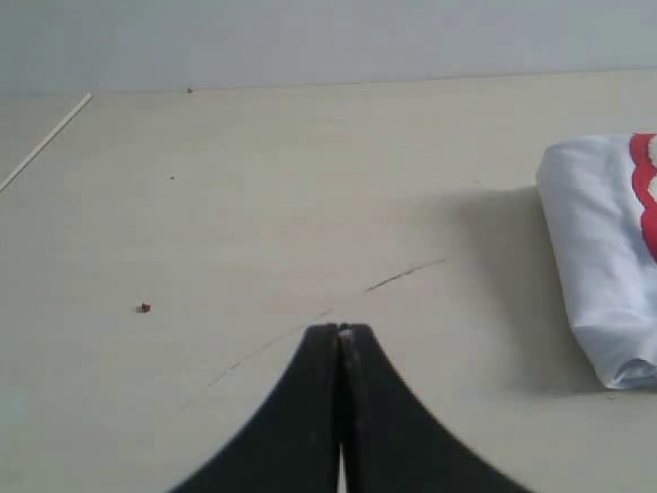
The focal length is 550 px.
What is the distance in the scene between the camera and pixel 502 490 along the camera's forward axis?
63 millimetres

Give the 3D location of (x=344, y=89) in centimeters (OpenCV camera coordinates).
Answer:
(2.0, -18.9, 65.9)

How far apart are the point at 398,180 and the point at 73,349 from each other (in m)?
0.289

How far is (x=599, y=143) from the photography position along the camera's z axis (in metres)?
0.397

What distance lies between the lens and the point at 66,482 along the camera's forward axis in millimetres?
295

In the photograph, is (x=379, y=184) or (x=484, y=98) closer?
(x=379, y=184)

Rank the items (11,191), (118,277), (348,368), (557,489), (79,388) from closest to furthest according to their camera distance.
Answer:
(348,368)
(557,489)
(79,388)
(118,277)
(11,191)

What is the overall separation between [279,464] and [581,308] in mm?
306

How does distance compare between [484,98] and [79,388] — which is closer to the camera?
[79,388]

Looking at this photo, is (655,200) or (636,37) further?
(636,37)

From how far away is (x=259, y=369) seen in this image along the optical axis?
1.117 feet

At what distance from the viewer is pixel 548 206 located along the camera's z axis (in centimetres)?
39.4

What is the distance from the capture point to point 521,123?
1.840ft

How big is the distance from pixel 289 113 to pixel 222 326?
1.060 feet

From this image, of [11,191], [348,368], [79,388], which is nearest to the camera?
[348,368]

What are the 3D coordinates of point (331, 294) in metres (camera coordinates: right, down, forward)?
(0.002, 0.033, 0.386)

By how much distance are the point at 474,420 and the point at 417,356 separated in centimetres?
5.1

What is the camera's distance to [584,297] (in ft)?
1.105

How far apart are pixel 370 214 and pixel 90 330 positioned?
0.739 feet

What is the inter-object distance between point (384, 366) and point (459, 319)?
27.3cm

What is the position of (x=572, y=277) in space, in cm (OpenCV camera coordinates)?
(15.2, 1.9, 34.8)

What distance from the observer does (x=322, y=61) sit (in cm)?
65.4

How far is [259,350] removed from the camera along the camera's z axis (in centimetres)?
35.2
